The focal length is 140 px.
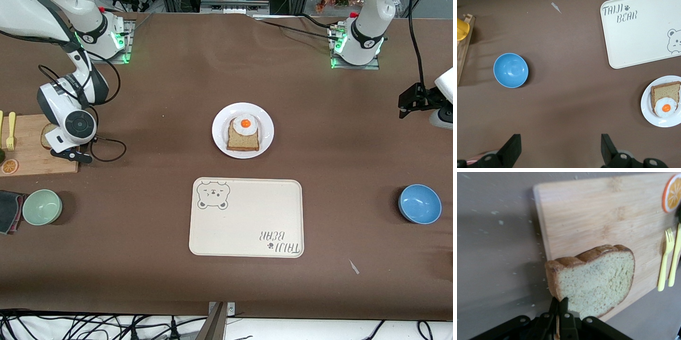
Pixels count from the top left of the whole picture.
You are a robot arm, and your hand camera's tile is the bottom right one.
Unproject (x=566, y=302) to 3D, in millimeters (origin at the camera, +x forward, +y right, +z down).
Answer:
(145, -4, 49)

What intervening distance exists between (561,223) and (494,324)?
14.2 cm

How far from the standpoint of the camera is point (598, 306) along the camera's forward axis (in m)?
0.189

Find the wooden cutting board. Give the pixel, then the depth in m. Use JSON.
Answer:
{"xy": [597, 217], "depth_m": 0.167}

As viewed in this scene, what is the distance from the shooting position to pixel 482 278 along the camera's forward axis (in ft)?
0.448

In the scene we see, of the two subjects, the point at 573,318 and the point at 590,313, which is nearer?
the point at 573,318

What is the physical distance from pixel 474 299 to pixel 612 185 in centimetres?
20.1

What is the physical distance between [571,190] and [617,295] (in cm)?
16.0

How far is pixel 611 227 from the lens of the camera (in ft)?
0.603

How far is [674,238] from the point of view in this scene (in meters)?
0.283

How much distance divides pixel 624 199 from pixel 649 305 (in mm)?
312

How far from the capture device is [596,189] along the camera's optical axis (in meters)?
0.155

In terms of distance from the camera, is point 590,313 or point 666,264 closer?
point 590,313

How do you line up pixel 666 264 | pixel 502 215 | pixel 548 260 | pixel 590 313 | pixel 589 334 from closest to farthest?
pixel 589 334, pixel 502 215, pixel 548 260, pixel 590 313, pixel 666 264

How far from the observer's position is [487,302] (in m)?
0.147

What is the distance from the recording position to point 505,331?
0.314ft

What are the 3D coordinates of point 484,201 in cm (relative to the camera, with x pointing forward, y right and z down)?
(11.7, -7.5, -4.8)

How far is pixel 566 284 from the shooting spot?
14.5cm
